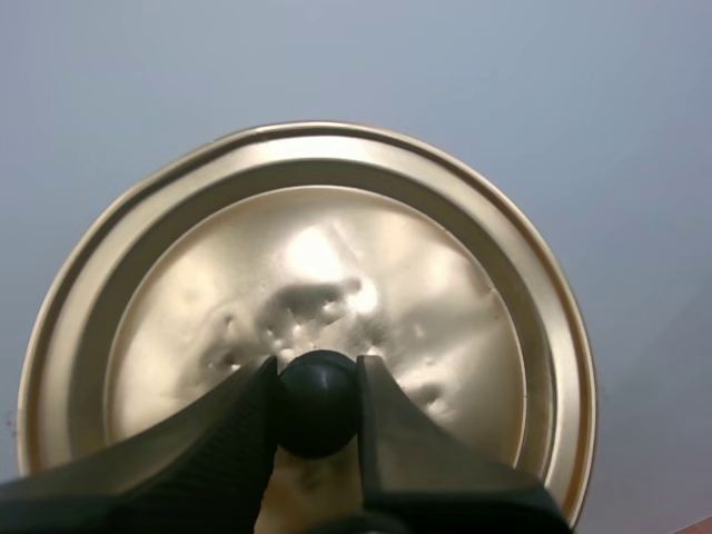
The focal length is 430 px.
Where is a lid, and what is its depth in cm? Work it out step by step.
Position in the image: (290, 239)
Endpoints: (53, 286), (584, 334)
Span in pixels = √((584 − 53)² + (334 − 286)²) = 533 px
Real span ≈ 16.6 cm
Depth = focal length × real span ÷ span in pixels = 430 × 16.6 ÷ 533 = 13.4 cm
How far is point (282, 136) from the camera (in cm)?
14.3
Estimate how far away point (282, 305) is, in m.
0.143
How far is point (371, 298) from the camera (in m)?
0.145
